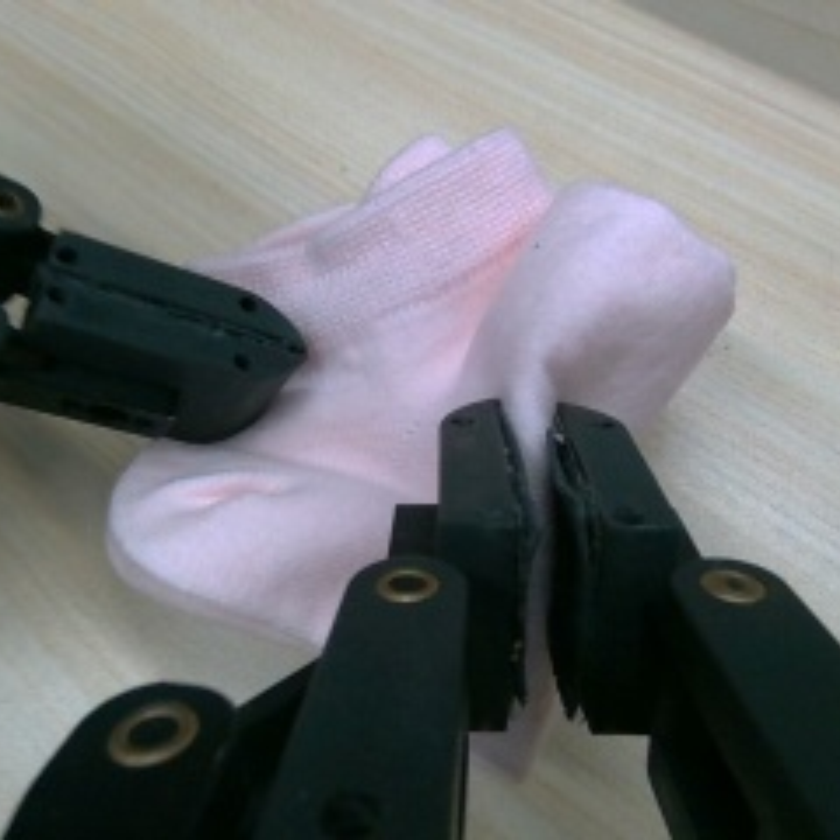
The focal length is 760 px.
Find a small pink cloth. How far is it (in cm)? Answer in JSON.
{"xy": [236, 530], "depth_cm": 9.7}
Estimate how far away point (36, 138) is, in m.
0.179
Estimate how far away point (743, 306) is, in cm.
15.0
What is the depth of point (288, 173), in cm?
17.0
